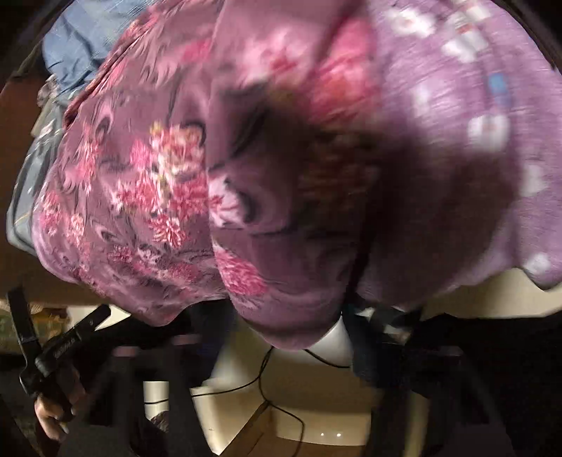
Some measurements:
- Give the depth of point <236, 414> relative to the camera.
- The camera is 495 mm from point <236, 414>.
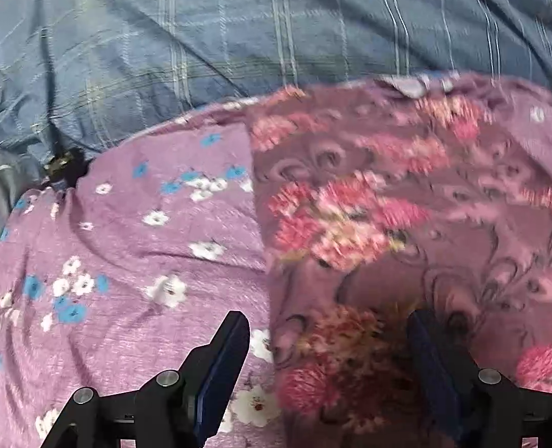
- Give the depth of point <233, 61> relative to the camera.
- The camera is 348 mm from point <233, 61>.
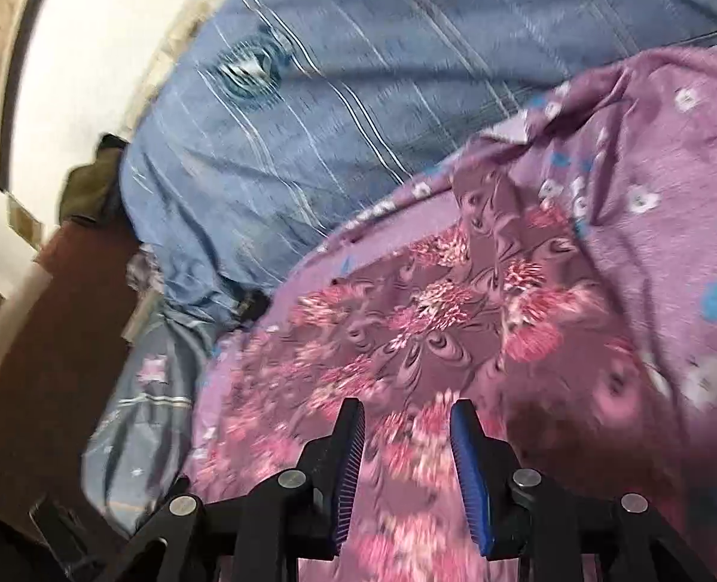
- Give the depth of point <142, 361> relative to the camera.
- The camera is 652 mm from point <142, 361>.
